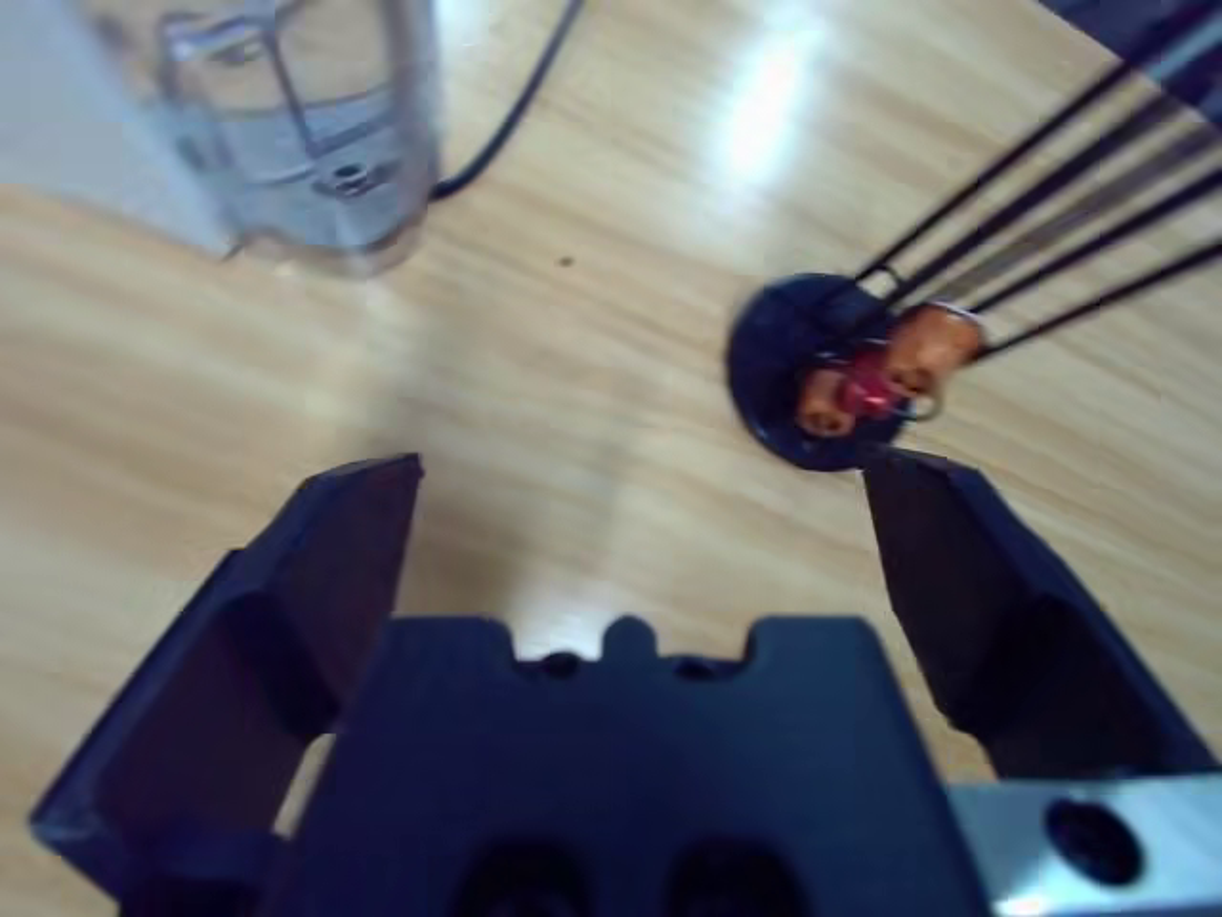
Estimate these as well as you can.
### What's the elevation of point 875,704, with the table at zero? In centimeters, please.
21.9 cm.

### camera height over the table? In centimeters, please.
26.5 cm.

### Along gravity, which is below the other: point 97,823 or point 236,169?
Point 236,169.

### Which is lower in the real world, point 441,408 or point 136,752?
Point 441,408.

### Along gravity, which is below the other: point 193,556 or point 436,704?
Point 193,556.

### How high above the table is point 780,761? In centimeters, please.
22.0 cm.

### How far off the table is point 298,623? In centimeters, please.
18.2 cm.

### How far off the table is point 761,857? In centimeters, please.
22.3 cm.

